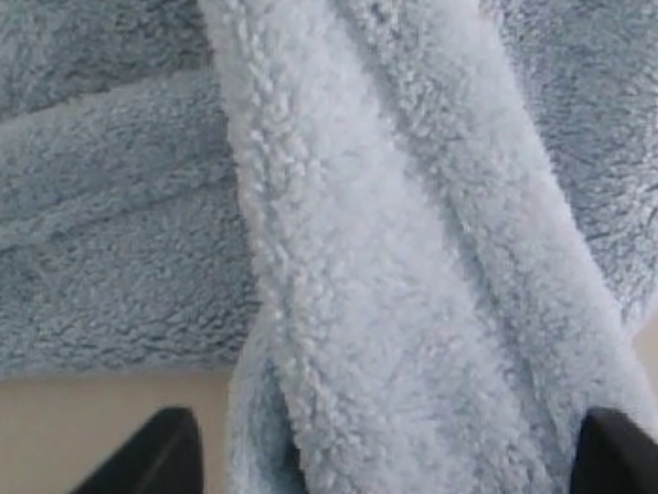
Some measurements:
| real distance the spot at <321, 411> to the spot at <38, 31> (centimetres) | 9.8 |
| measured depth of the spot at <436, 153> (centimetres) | 13.8 |
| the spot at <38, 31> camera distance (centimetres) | 18.4 |
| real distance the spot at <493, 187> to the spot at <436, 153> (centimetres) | 1.0 |
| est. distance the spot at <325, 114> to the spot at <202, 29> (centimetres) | 5.8 |
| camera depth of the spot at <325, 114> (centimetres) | 13.4 |
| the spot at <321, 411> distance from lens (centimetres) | 13.6 |
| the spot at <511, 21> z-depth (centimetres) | 15.9 |
